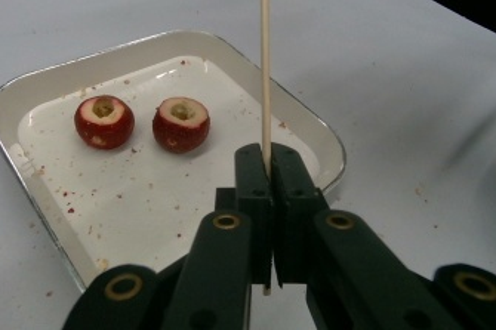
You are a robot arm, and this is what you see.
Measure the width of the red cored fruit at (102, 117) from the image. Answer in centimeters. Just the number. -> 2.9
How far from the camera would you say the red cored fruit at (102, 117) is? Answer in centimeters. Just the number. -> 16.7
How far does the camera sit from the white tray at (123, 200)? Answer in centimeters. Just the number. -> 15.6
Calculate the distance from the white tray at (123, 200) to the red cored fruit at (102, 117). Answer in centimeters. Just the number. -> 4.5
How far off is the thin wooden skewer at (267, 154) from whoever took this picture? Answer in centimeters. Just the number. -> 9.4
